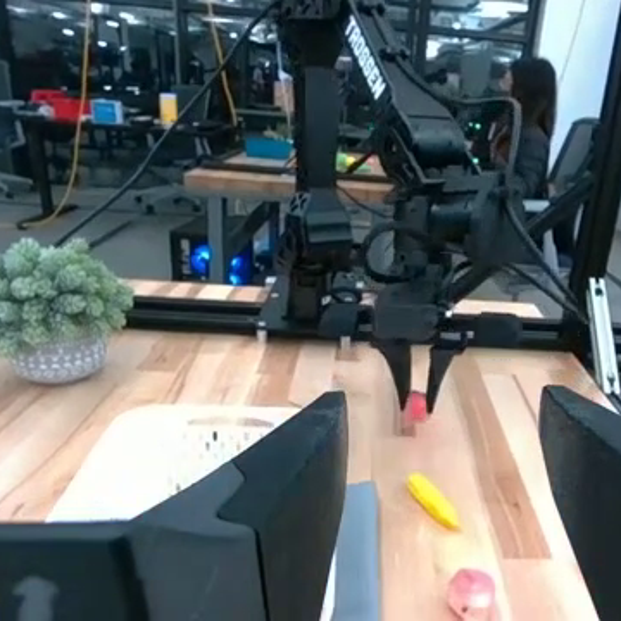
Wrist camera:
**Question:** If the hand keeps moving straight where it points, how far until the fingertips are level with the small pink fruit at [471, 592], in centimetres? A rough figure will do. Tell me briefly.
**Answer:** 17 centimetres ahead.

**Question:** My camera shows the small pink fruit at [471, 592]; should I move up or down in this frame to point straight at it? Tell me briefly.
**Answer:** Down from the camera's view.

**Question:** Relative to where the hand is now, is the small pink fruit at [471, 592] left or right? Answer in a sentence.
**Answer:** For the small pink fruit at [471, 592], it's right.

